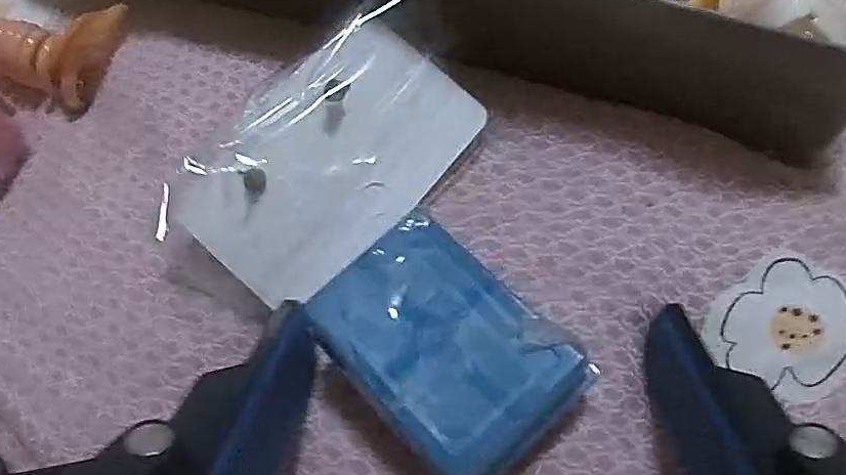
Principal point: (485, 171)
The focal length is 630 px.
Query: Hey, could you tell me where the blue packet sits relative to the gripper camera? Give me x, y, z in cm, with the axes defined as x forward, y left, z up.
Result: 9.5, 0.5, -3.1
